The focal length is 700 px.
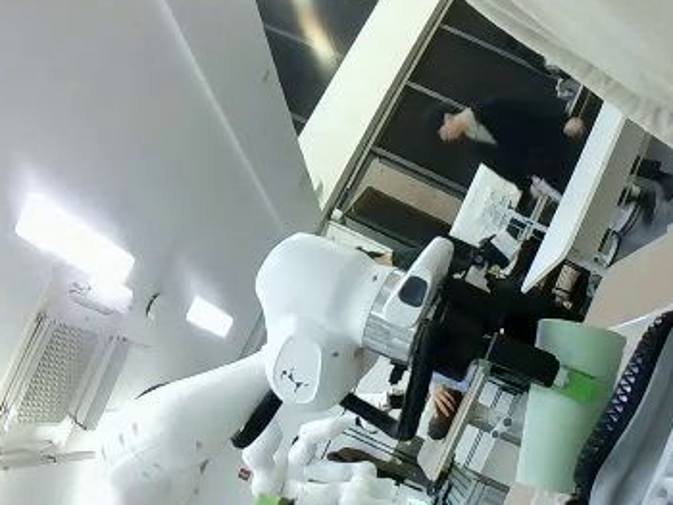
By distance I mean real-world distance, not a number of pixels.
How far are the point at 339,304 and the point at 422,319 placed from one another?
0.083 meters

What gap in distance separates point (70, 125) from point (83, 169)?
278mm

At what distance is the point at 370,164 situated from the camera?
18.052 ft

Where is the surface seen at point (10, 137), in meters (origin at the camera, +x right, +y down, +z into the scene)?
(-1.394, -0.502, 2.757)

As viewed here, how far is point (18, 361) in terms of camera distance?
3.306m

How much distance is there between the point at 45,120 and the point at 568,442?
2878mm

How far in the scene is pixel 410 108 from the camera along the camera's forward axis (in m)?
5.334

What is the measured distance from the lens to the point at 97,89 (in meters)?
3.136

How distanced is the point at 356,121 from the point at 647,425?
506.9 centimetres

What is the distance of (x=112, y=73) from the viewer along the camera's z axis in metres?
3.192

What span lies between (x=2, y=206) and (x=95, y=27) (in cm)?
87.9

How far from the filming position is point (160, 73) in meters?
3.523

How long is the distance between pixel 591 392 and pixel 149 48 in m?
3.245

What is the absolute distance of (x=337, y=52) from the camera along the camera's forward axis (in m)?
5.337

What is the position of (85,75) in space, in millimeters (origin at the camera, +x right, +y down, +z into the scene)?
(-1157, -812, 3020)

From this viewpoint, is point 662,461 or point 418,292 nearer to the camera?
point 662,461

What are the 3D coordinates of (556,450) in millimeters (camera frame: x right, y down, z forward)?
(191, 173, 576)

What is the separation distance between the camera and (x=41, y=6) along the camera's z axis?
259.3 centimetres

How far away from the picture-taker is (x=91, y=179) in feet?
11.115
